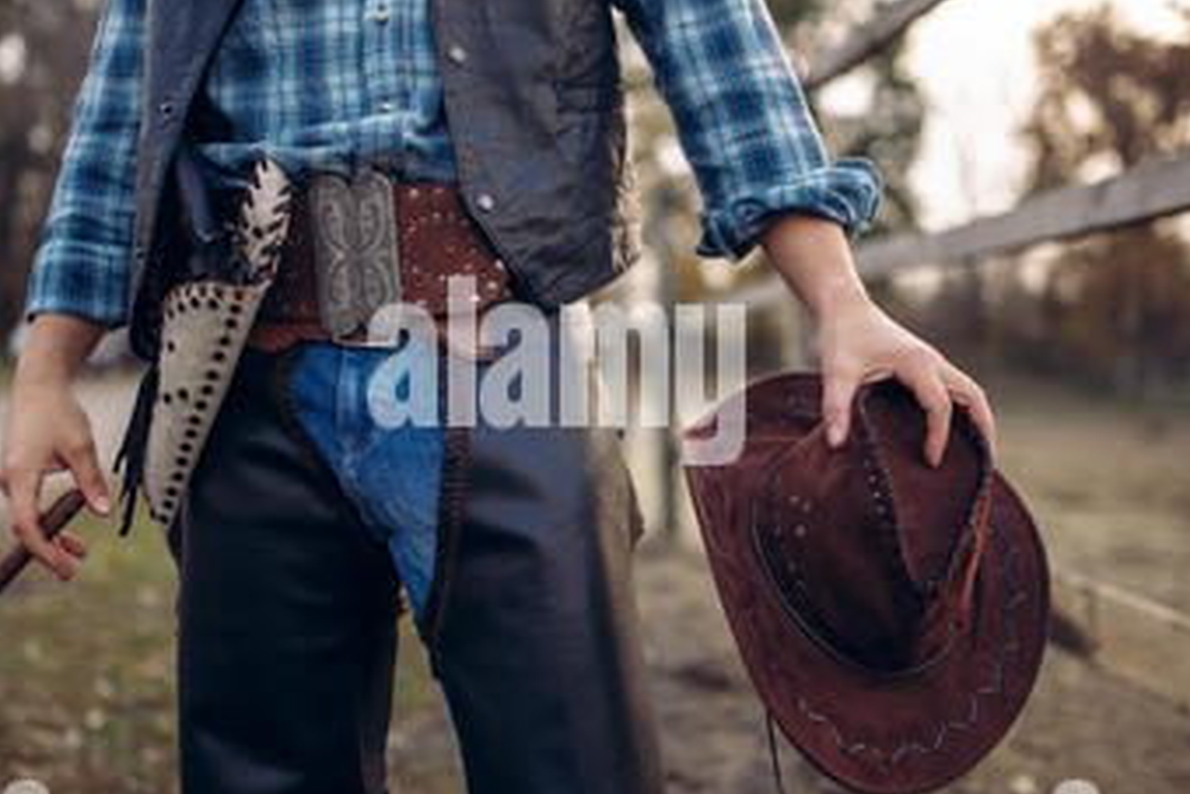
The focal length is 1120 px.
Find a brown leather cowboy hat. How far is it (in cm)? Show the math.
Position in the image: (873, 582)
Endpoints: (764, 379), (967, 767)
Span in the image = sqrt((967 - 764)**2 + (767 - 379)**2) = 438 px
Actual span ~ 31.7 cm
Depth = focal length * actual span / span in the image = 1120 * 31.7 / 438 = 81.1 cm
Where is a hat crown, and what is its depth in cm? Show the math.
Position in the image: (876, 533)
Endpoints: (866, 669), (887, 383)
Span in the image = sqrt((887 - 866)**2 + (669 - 383)**2) = 287 px
Actual span ~ 20.4 cm
Depth = focal length * actual span / span in the image = 1120 * 20.4 / 287 = 79.6 cm
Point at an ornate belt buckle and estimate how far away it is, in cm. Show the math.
Position in the image: (355, 253)
Endpoints: (355, 344), (358, 173)
Span in the image = sqrt((358 - 355)**2 + (344 - 173)**2) = 171 px
Actual span ~ 12.2 cm
Depth = focal length * actual span / span in the image = 1120 * 12.2 / 171 = 79.9 cm
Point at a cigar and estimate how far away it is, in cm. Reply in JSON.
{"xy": [22, 554], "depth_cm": 87.5}
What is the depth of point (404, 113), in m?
0.809
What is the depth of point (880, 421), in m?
0.792
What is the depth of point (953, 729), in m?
0.815
